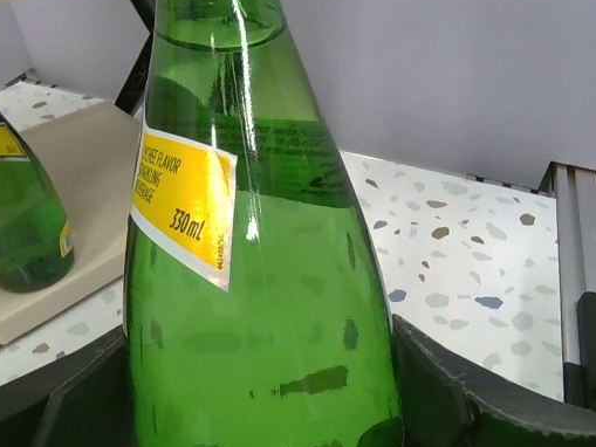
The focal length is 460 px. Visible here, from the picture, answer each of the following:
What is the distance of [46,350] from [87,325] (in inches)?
1.25

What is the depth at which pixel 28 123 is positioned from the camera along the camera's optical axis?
1.856ft

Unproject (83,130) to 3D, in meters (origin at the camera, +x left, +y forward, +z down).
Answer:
(0.234, 0.502, -0.101)

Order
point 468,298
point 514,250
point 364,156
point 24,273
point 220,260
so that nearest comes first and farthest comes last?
point 220,260
point 24,273
point 468,298
point 514,250
point 364,156

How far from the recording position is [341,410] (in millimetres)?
89

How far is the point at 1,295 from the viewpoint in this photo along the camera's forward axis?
32.6 cm

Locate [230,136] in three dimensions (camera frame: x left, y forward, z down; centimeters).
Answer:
(1.3, 8.9, -1.7)

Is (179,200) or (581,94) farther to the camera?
(581,94)

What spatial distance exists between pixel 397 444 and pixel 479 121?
1.544 feet

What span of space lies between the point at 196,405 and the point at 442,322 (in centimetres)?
29.7

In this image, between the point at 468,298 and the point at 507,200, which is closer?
the point at 468,298

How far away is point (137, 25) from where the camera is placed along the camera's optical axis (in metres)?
0.596

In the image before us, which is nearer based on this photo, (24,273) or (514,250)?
(24,273)

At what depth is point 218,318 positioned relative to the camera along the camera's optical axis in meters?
0.085

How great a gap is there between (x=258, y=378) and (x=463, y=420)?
0.038 meters

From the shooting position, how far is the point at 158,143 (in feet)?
0.306

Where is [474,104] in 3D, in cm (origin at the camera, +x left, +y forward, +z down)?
(-19.0, 49.8, -12.7)

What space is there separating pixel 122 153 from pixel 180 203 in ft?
1.372

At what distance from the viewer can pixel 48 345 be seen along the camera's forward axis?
0.325 meters

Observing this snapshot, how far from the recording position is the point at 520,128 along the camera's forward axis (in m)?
0.495

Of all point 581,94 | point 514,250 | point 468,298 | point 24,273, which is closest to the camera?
point 24,273

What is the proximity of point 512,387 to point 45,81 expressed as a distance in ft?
2.629

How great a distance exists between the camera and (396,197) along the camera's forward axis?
0.466m
